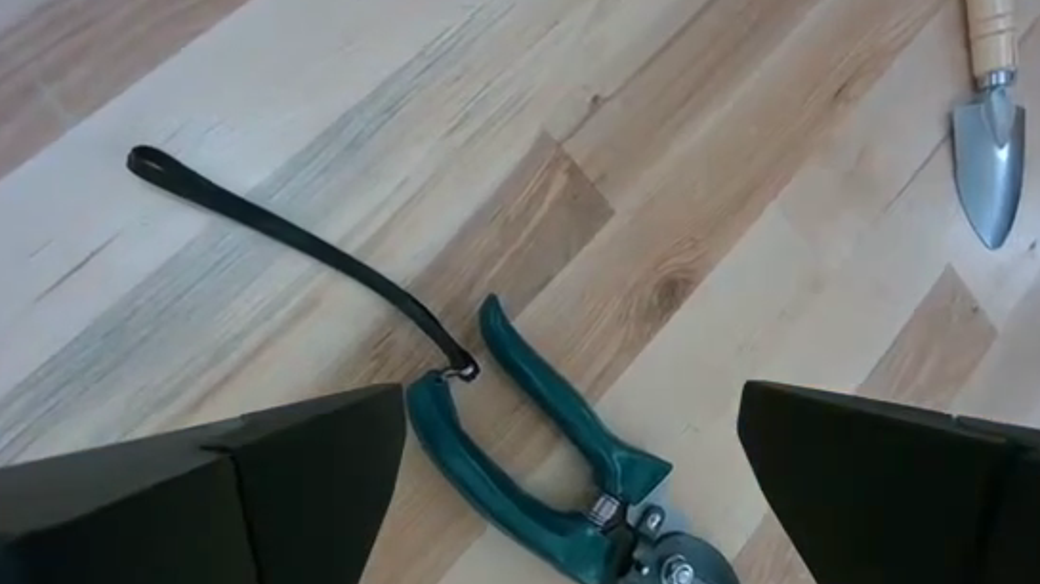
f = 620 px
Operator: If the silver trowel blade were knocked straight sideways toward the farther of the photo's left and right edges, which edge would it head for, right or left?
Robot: left
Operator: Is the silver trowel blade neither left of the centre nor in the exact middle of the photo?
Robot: yes
